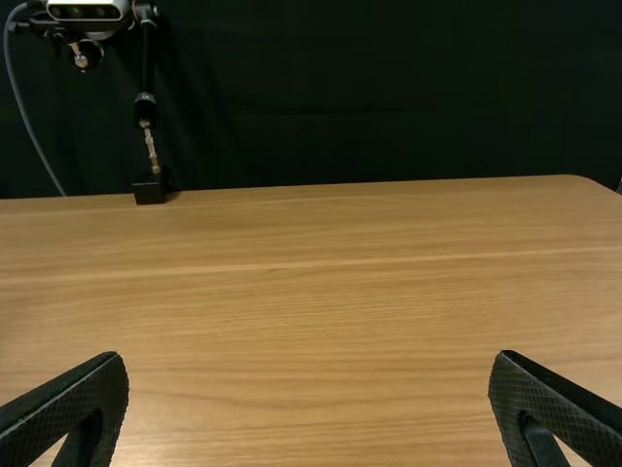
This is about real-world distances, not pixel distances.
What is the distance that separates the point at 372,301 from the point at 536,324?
0.477 ft

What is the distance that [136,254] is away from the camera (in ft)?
1.484

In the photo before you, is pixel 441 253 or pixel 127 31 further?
pixel 127 31

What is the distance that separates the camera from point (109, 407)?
0.285ft

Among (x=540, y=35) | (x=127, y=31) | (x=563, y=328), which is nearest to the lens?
(x=563, y=328)

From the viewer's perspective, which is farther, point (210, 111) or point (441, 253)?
point (210, 111)

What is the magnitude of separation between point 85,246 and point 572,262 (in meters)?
0.579

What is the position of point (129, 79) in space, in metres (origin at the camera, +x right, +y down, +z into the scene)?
(-0.306, -0.261, 0.631)

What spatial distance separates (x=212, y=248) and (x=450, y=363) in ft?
0.966

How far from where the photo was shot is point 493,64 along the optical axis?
66.4cm

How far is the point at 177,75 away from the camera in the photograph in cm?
65.0

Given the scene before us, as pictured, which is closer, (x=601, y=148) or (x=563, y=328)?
(x=563, y=328)

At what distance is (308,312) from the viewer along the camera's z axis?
35.6 centimetres

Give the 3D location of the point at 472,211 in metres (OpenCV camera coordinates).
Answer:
(0.225, -0.031, 0.528)

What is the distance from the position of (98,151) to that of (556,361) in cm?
74.4

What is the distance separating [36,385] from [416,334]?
1.016 feet

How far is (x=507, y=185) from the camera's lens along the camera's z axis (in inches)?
23.80

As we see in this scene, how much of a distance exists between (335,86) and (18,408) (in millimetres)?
678

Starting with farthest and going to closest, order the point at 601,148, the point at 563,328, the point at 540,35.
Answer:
the point at 601,148, the point at 540,35, the point at 563,328

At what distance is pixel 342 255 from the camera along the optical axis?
0.439 metres

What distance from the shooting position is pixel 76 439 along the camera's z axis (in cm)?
8.1

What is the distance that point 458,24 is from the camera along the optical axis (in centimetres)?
63.3

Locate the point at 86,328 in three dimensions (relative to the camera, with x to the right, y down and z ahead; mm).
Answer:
(-208, 88, 344)
